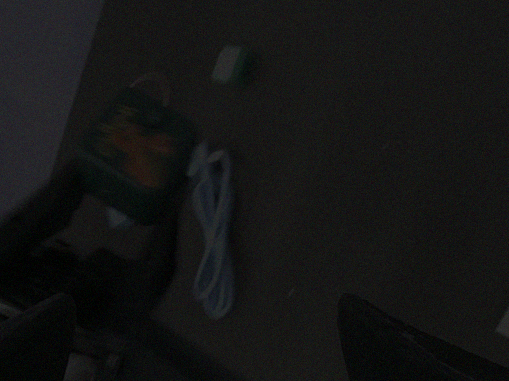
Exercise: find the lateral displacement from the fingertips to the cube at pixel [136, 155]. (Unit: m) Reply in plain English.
Taken left-right from the claw, the cube at pixel [136, 155] is located 0.041 m left.
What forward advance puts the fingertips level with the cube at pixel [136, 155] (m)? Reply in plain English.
Looking down the gripper's axis, the fingertips are behind the cube at pixel [136, 155] by 0.116 m.
